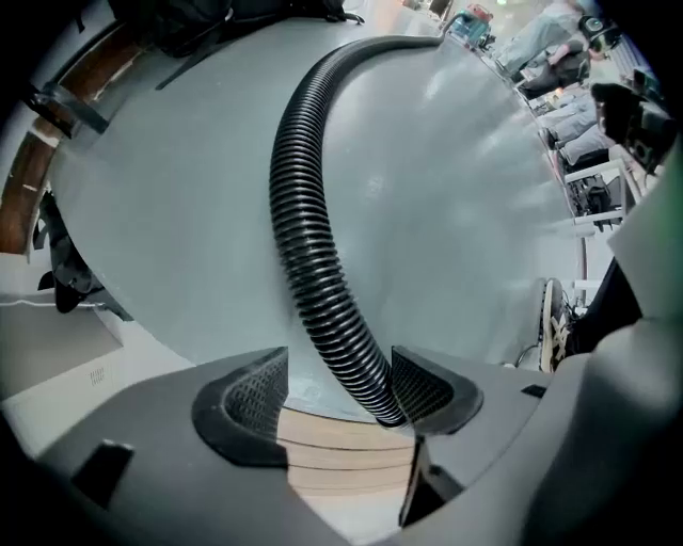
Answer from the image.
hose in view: YES
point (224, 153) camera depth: 11 centimeters
